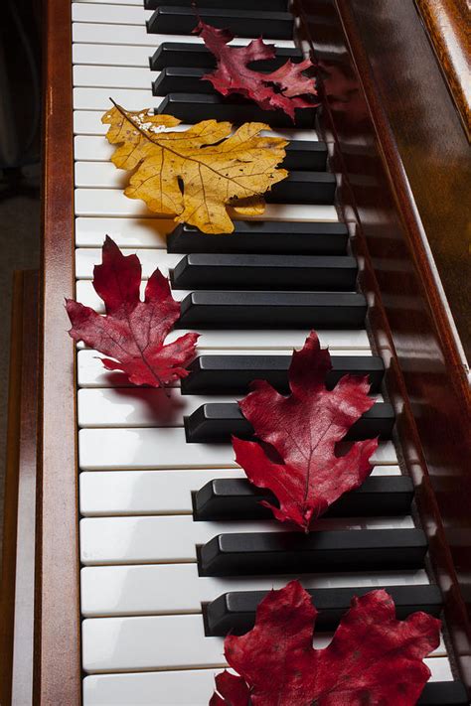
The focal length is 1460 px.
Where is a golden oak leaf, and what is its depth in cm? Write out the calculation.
Pixel: (195, 166)
Opposite edges: (107, 138), (284, 178)
Apparent size = sqrt((284 - 107)^2 + (178 - 138)^2) = 181 px
Real size ≈ 9.4 cm
Distance from the camera = focal length * real size / apparent size = 1460 * 9.4 / 181 = 75.8 cm
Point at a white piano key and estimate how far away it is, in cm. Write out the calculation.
Pixel: (165, 644)
Opposite edges: (84, 641), (445, 659)
Apparent size = sqrt((445 - 84)^2 + (659 - 641)^2) = 361 px
Real size ≈ 14.9 cm
Distance from the camera = focal length * real size / apparent size = 1460 * 14.9 / 361 = 60.3 cm
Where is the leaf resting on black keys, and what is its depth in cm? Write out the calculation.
Pixel: (306, 437)
Opposite edges: (294, 522), (314, 332)
Apparent size = sqrt((314 - 294)^2 + (522 - 332)^2) = 191 px
Real size ≈ 8.7 cm
Distance from the camera = focal length * real size / apparent size = 1460 * 8.7 / 191 = 66.5 cm
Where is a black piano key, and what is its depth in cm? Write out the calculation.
Pixel: (322, 599)
Opposite edges: (205, 615), (441, 597)
Apparent size = sqrt((441 - 205)^2 + (615 - 597)^2) = 237 px
Real size ≈ 10.0 cm
Distance from the camera = focal length * real size / apparent size = 1460 * 10.0 / 237 = 61.6 cm
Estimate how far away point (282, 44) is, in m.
0.87
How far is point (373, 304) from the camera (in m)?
0.72
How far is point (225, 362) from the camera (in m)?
0.68
